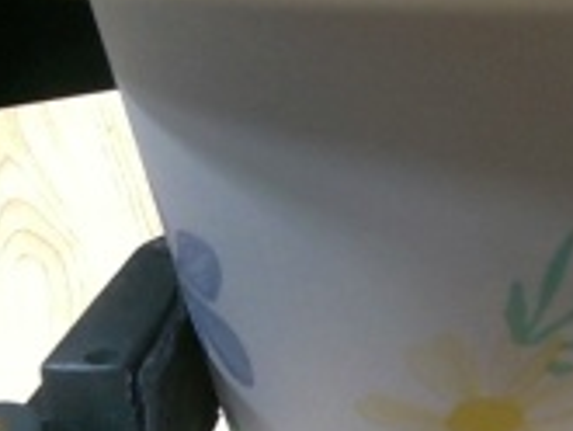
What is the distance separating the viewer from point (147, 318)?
78 millimetres

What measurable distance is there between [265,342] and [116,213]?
0.295 metres

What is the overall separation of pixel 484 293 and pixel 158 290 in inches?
1.64

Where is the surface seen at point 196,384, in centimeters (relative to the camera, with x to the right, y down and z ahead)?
(-0.9, 1.8, 8.3)

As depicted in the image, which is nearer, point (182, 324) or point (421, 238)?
point (421, 238)

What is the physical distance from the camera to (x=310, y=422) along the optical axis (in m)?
0.066

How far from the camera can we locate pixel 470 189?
0.159 ft

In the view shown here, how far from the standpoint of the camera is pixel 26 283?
1.006ft

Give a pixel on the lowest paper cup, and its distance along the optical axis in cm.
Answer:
(463, 328), 5.5 cm

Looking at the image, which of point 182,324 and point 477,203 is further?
point 182,324

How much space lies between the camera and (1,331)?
283 mm

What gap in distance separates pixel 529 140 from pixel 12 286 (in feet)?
0.945

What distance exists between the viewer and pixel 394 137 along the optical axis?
0.155 ft

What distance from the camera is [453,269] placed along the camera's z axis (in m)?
0.052

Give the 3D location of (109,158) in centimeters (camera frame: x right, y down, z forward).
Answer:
(-8.8, -2.9, 39.5)

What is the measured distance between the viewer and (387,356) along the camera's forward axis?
2.28 inches

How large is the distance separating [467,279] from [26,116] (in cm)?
42.4
